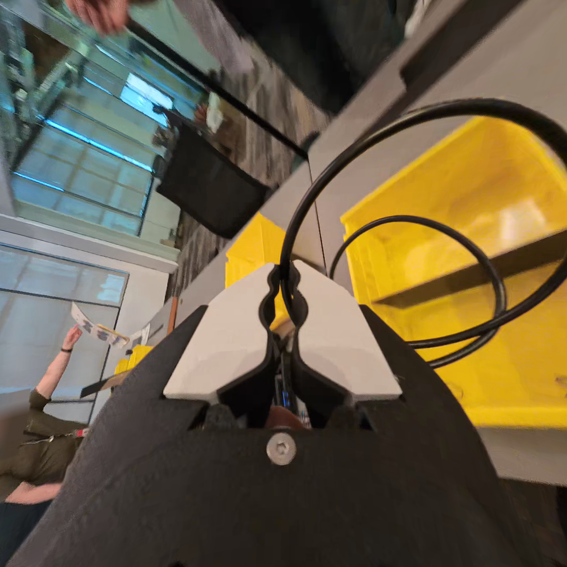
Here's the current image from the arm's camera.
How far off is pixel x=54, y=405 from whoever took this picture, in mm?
3385 mm or so.
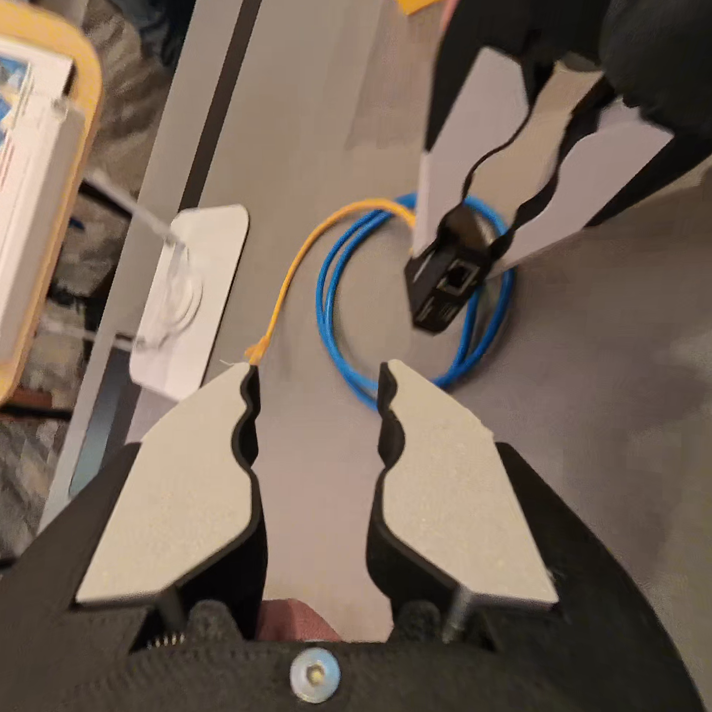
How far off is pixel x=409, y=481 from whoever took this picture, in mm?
80 mm or so.
